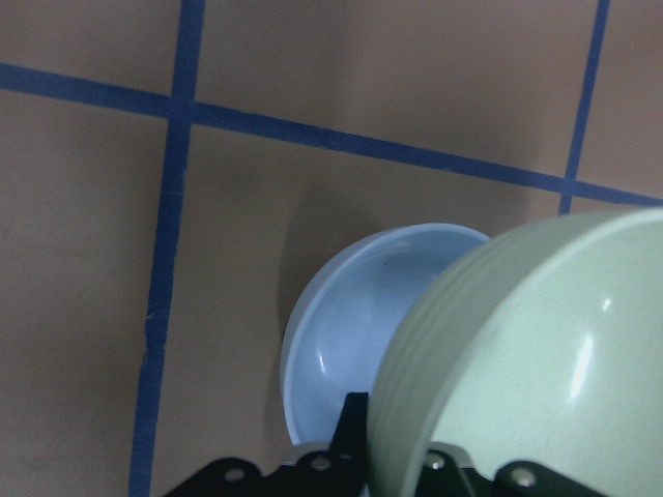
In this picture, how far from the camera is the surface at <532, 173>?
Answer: 0.296 meters.
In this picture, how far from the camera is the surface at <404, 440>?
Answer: 0.107 meters.
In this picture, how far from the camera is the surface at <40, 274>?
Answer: 0.202 meters.
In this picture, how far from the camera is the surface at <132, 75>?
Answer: 0.203 meters.
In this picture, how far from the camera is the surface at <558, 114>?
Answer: 0.296 meters.
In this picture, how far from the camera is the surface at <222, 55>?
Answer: 0.215 meters.
